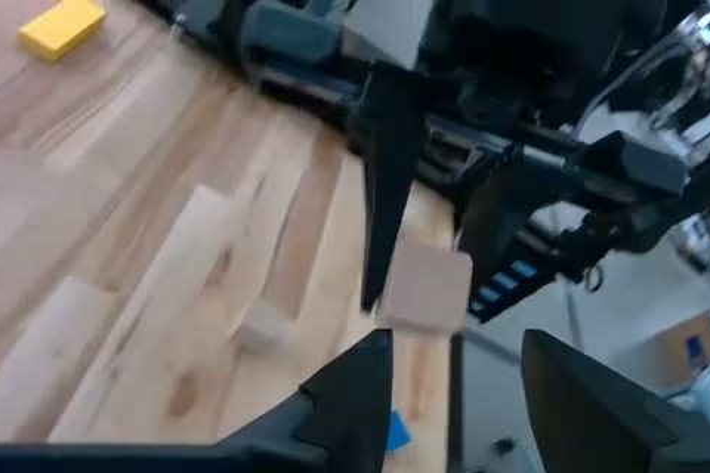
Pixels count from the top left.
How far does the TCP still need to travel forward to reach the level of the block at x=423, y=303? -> about 6.6 centimetres
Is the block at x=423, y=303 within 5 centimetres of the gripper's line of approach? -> yes
